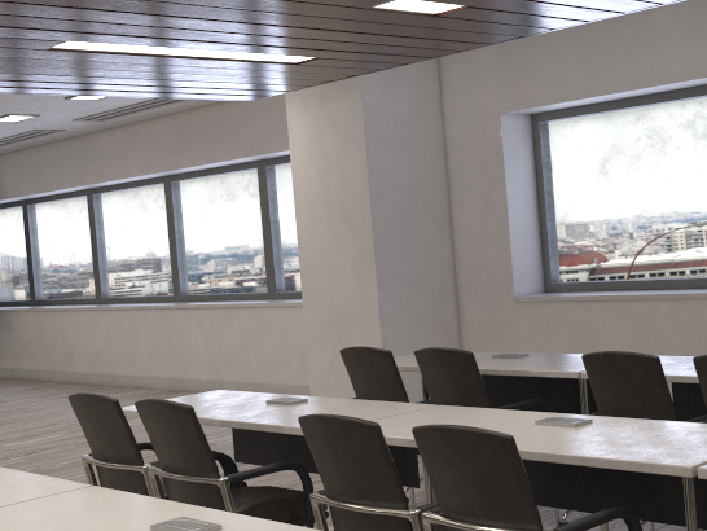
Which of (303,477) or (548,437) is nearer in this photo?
(548,437)

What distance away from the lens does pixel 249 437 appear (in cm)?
551

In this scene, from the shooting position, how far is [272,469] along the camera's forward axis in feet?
14.2

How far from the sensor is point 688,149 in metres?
8.06

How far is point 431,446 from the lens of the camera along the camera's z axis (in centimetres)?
324

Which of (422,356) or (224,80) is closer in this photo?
(422,356)

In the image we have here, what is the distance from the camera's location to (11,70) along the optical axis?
5.96 meters

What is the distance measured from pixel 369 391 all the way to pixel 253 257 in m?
6.38

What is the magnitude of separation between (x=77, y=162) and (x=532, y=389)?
889 cm

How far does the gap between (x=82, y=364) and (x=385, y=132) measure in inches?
261

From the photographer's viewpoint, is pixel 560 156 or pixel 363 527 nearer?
pixel 363 527

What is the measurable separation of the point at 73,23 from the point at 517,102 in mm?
4469

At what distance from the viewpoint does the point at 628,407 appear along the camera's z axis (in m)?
4.60

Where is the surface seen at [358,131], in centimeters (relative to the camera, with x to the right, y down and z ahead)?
(4, -102, 872)

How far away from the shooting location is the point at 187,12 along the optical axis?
483cm

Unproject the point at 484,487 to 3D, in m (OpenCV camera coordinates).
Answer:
(0.36, 0.61, 3.15)

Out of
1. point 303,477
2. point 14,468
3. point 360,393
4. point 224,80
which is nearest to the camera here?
point 303,477

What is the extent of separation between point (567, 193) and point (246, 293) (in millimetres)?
4295

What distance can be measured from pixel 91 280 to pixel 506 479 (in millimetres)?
12041

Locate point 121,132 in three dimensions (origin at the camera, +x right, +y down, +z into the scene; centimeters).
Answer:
(-258, -148, 1294)

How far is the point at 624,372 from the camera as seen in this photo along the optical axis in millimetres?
4543

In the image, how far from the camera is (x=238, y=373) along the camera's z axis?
1162 cm

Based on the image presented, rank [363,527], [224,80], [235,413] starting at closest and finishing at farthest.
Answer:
[363,527]
[235,413]
[224,80]
